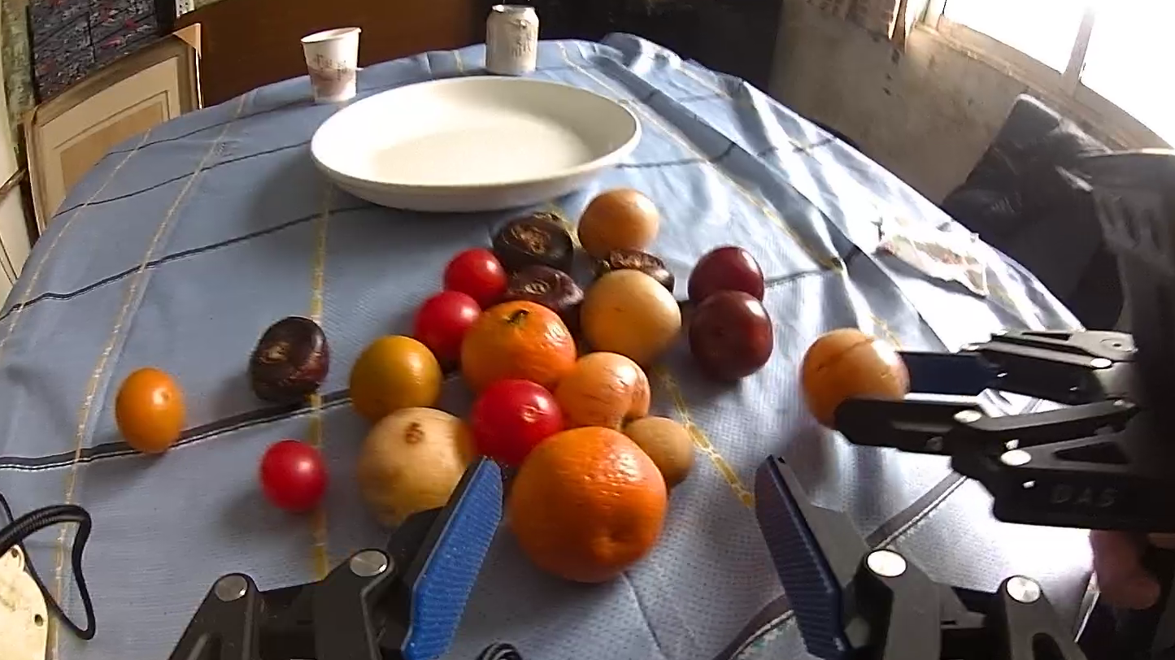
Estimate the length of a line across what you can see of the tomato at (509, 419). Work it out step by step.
Real size: about 3.0 cm
Edges: (477, 446), (546, 389)
Apparent size = sqrt((546 - 477)^2 + (446 - 389)^2) = 89 px
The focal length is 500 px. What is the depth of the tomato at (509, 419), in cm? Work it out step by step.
Distance = focal length * real size / apparent size = 500 * 3.0 / 89 = 16.9 cm
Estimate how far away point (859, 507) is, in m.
0.17
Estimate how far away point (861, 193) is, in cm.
41.7
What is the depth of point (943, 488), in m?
0.18
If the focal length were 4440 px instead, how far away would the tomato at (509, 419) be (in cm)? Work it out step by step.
Distance = focal length * real size / apparent size = 4440 * 3.0 / 89 = 149.7 cm
